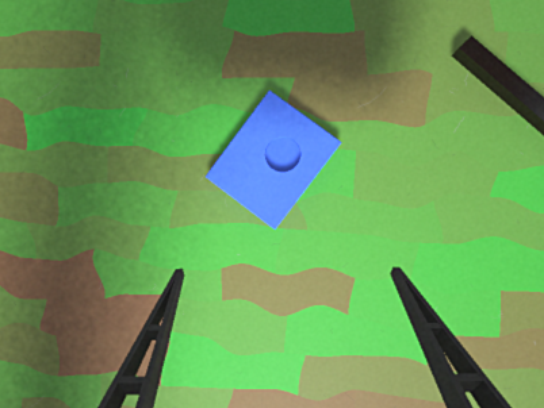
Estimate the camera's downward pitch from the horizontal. 87°
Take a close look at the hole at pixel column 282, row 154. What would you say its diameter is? 2.3cm
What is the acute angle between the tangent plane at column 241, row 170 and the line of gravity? 90°
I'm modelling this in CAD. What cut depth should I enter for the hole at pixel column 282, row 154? 0.4cm
